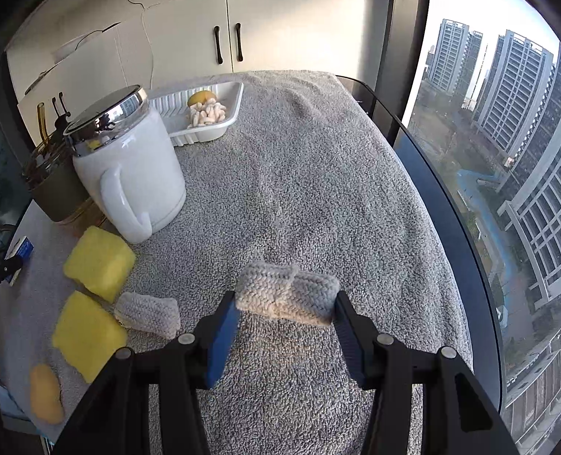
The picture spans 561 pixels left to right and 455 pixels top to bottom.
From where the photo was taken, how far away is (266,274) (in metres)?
0.112

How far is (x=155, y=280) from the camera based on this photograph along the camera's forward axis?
0.157 meters

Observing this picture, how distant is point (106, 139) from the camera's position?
110 millimetres

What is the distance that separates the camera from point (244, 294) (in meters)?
0.107

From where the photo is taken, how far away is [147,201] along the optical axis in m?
0.157

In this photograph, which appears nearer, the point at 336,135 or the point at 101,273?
the point at 101,273

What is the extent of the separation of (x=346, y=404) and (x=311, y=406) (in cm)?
2.3

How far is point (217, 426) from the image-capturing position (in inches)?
3.77

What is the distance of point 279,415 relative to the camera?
10.2 centimetres

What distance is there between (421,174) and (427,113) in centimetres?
53.1

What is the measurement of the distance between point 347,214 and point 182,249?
0.144 meters

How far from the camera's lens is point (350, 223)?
0.186 meters

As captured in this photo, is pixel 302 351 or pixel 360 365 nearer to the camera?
pixel 360 365

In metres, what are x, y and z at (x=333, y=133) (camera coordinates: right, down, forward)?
(0.069, -0.125, 0.275)

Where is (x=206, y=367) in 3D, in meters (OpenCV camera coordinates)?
(-0.026, 0.048, 0.064)

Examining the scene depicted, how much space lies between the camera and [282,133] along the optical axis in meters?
0.275

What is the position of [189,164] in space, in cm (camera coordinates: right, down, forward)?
(-10.4, -7.4, 24.0)

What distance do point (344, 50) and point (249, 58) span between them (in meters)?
0.283

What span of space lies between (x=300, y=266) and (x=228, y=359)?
0.275 ft

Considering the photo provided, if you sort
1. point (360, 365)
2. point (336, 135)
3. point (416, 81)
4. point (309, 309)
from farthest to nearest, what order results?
point (416, 81) → point (336, 135) → point (309, 309) → point (360, 365)

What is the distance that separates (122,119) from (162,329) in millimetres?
142

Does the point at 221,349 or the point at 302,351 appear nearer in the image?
the point at 221,349

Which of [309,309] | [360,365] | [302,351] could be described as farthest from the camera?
[302,351]
